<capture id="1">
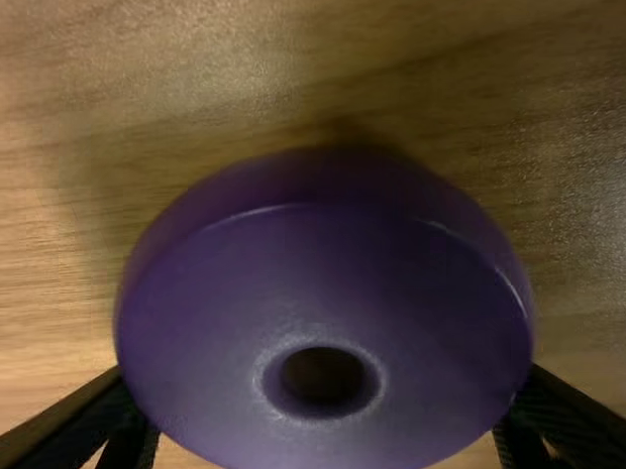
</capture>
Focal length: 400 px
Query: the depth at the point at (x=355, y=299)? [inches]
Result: About 2.4 inches from the camera.
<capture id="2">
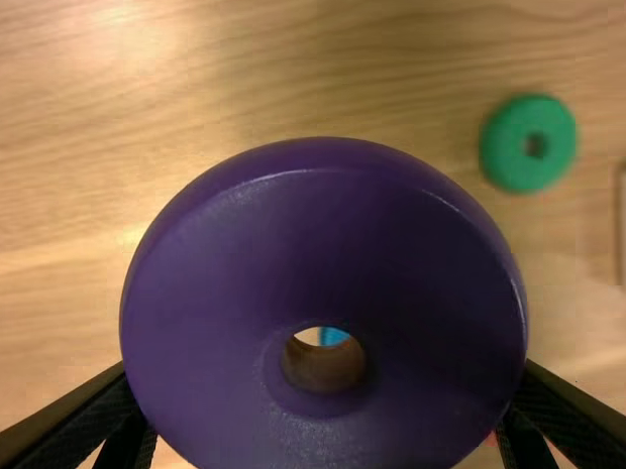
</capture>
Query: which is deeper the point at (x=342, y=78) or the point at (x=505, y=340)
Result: The point at (x=342, y=78) is the farther one.
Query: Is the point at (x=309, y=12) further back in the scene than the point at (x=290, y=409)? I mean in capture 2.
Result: Yes
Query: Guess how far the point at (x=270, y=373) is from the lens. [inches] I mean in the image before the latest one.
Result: Somewhere near 2.8 inches.
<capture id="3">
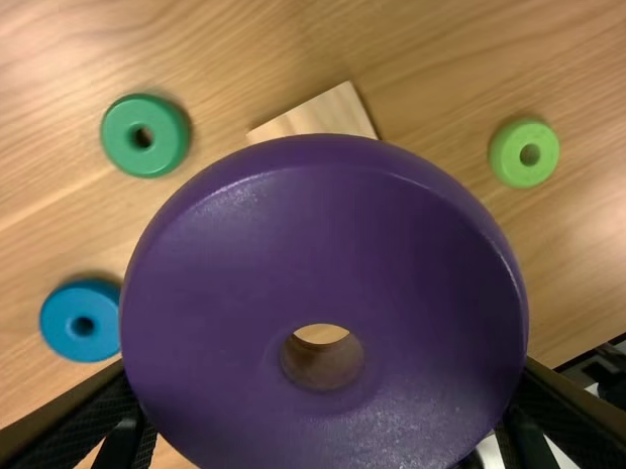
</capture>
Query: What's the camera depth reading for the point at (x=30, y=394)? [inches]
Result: The point at (x=30, y=394) sits about 13.0 inches away.
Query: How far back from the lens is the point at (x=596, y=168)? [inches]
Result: 13.0 inches.
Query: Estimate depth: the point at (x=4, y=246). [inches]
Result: 11.8 inches.
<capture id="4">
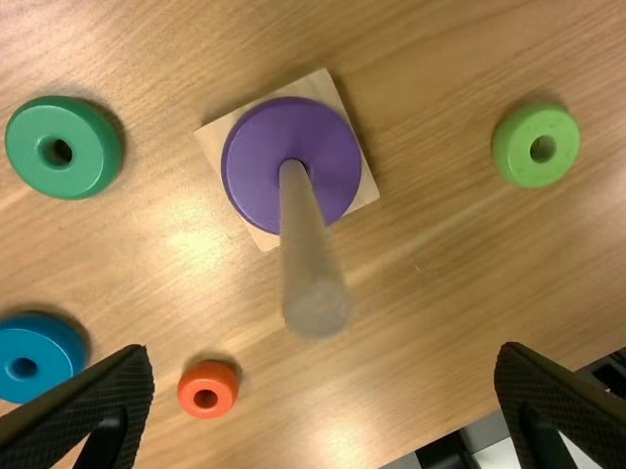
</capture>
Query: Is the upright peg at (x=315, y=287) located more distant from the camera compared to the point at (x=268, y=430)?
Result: No
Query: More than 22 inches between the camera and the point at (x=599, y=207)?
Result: No
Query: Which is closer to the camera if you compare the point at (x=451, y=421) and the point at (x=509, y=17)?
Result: It's the point at (x=509, y=17).
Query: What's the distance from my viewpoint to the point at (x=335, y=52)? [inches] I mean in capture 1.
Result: Maybe 2.3 inches.
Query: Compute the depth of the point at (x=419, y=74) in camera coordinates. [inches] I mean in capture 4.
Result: Roughly 9.5 inches.
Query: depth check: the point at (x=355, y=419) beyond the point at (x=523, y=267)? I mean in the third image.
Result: No
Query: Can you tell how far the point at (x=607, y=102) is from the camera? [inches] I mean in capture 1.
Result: 2.4 inches or so.
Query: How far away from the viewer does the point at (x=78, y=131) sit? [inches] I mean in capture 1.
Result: Somewhere near 2.5 inches.
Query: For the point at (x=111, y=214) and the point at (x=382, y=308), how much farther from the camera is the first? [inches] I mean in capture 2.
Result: 6.3 inches more distance.
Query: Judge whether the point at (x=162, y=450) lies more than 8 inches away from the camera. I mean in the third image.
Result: Yes
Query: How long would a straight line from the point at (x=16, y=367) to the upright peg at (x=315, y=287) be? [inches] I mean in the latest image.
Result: I'd say 11.4 inches.
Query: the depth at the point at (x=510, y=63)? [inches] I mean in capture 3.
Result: Estimated at 11.9 inches.
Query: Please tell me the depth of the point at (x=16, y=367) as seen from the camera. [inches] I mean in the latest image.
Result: Depth: 10.5 inches.
